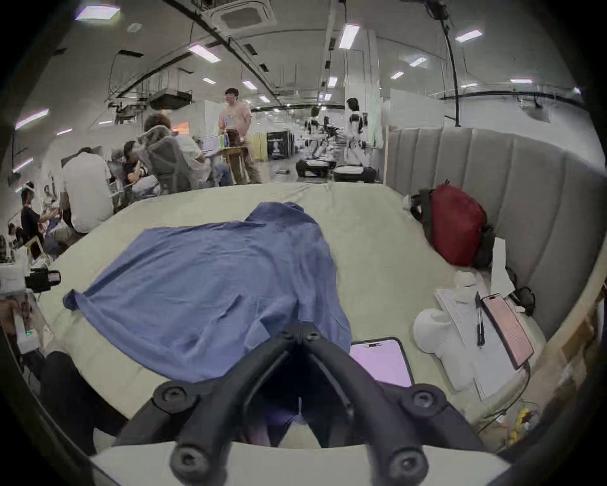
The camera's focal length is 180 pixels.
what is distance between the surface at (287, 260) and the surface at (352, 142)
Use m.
2.95
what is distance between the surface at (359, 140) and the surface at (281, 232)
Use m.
2.88
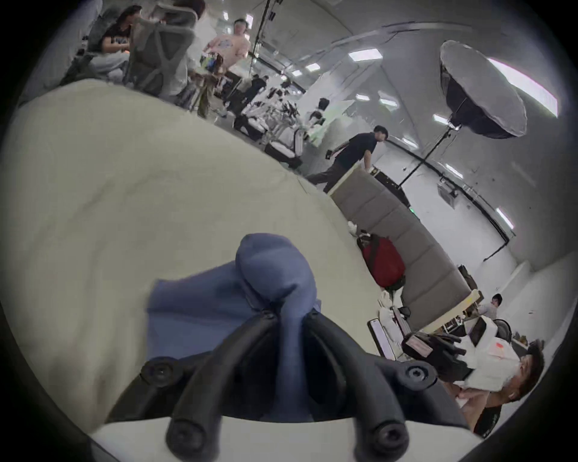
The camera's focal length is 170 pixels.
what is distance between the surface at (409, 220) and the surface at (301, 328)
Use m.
0.98
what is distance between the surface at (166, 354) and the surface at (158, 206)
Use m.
0.23
